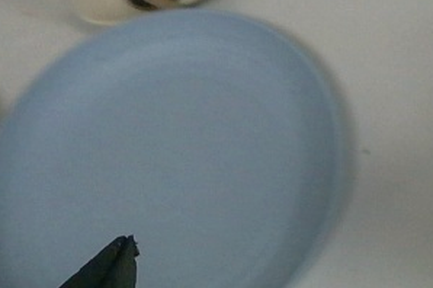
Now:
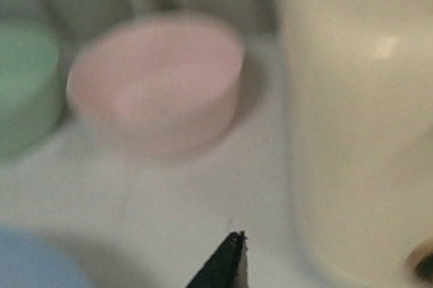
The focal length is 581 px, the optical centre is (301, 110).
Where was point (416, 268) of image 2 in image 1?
[130, 0]
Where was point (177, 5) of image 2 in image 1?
out of view
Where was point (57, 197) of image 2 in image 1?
out of view
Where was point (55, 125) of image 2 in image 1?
out of view
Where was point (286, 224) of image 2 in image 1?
[68, 2]
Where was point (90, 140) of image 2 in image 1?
out of view
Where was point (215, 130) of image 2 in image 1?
out of view
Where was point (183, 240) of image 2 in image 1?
out of view
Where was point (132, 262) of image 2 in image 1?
out of view
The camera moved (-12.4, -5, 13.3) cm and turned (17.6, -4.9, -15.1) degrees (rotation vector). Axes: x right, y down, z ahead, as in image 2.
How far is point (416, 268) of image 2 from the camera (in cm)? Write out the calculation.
Same point in image 1: (130, 0)
Lens distortion: small
With the camera's turn undone = (130, 0) rotated by (-17.6, 4.9, 15.1) degrees = (195, 146)
Shift in x = 195 - 416 = -221 px
Pixels from centre = 195 - 301 = -106 px
Depth = (focal length * move right - pixels from centre * move ahead) / shift = (581 * (-12.4) - (-106) * 13.3) / (-221) = (-7204.4 - (-1409.8)) / (-221) = -5794.6 / (-221) = 26.2 cm
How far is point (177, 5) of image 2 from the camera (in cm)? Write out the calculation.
Same point in image 1: out of view, so can't triangulate
Depth by eye: about 44.2 cm
